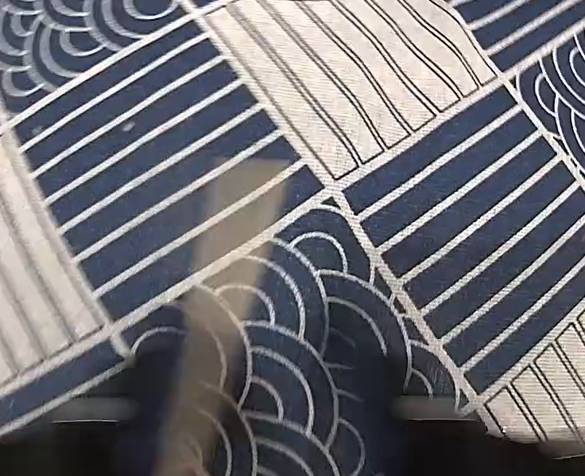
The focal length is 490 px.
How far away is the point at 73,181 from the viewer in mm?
135

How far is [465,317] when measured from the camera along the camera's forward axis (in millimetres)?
133

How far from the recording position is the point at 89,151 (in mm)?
137

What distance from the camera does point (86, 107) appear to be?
0.458 feet

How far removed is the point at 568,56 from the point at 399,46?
6.9 centimetres

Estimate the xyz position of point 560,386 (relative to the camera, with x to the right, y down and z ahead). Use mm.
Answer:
(83, 47, 130)

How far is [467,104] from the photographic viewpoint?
14.6 cm

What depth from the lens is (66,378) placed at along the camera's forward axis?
0.405ft

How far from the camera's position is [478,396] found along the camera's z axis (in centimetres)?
12.8

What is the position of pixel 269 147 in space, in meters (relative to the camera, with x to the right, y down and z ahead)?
(-0.006, -0.026, 0.140)

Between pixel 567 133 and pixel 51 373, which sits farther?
pixel 567 133

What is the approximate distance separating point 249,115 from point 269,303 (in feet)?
0.181

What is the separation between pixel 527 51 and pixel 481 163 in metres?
0.052

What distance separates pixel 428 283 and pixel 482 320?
2.0 cm

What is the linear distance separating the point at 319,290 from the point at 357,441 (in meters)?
0.043

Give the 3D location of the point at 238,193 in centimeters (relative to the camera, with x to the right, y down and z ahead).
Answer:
(-1.5, -1.2, 13.7)

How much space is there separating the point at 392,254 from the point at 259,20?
8.6cm

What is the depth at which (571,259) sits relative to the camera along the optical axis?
0.138m

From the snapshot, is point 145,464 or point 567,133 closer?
point 145,464

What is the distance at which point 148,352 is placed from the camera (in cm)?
12.7
